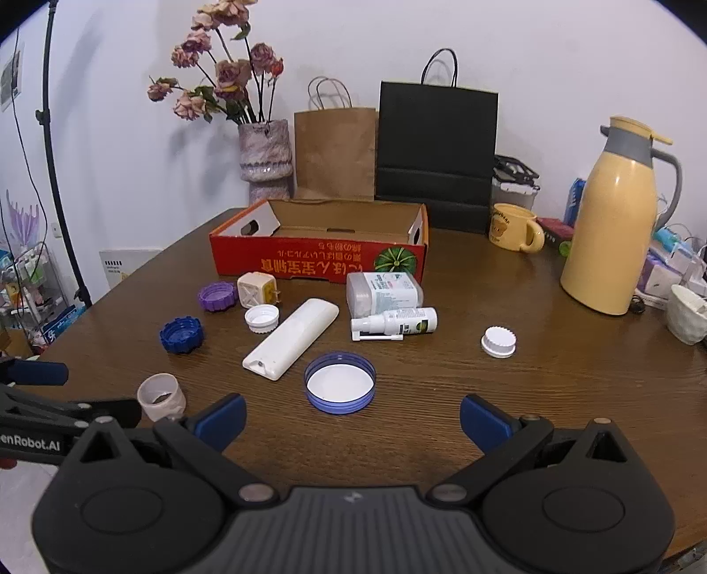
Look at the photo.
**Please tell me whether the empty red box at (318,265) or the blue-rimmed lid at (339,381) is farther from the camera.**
the empty red box

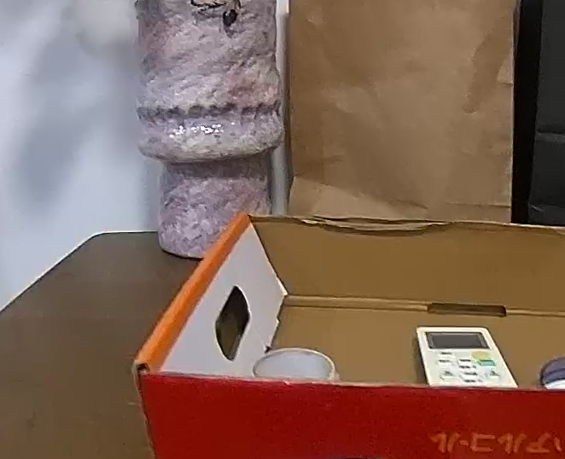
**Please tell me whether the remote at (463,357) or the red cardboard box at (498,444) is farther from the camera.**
the remote

